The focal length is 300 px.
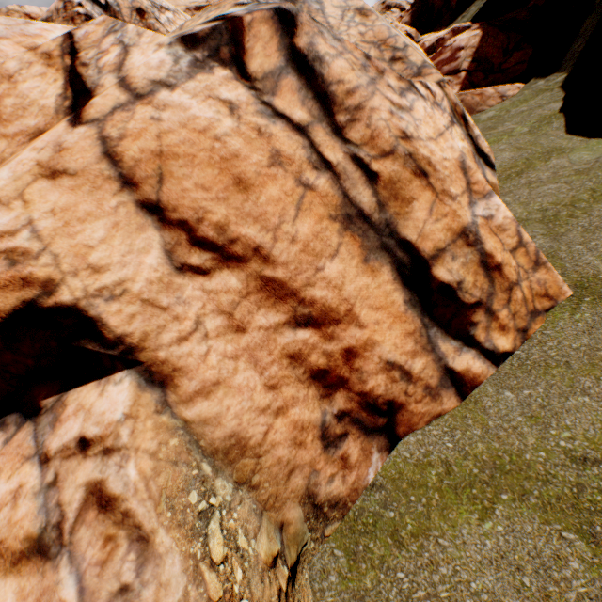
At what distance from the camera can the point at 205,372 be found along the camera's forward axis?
4.04 meters

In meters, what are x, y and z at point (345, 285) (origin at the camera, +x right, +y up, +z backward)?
(0.73, 0.25, -4.91)

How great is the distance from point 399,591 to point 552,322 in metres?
5.38

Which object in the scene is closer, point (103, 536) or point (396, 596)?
point (103, 536)

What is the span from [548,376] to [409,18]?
54.0 metres

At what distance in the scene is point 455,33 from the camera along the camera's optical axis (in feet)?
68.2

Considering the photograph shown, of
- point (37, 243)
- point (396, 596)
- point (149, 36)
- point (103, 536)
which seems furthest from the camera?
point (149, 36)

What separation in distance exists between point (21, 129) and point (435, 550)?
850cm

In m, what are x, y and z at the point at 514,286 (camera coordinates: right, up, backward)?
(4.17, 0.28, -5.87)

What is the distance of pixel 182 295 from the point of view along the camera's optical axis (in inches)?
160

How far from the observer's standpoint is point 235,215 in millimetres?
4457

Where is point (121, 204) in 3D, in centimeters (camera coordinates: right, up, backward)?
(-235, 126, -394)

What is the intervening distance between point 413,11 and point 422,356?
5502 centimetres

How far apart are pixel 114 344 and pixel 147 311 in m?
0.53

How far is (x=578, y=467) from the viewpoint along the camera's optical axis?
4.23 metres

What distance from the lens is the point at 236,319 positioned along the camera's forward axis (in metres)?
4.34

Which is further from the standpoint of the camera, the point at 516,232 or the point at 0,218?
the point at 516,232

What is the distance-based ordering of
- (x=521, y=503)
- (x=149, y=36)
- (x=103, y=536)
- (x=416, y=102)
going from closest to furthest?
1. (x=103, y=536)
2. (x=521, y=503)
3. (x=149, y=36)
4. (x=416, y=102)

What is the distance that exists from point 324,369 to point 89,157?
4.42 metres

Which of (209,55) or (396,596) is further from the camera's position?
(209,55)

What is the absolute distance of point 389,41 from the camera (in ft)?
24.1

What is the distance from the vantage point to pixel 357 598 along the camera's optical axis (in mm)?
4004

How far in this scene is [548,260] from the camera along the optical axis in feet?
23.0
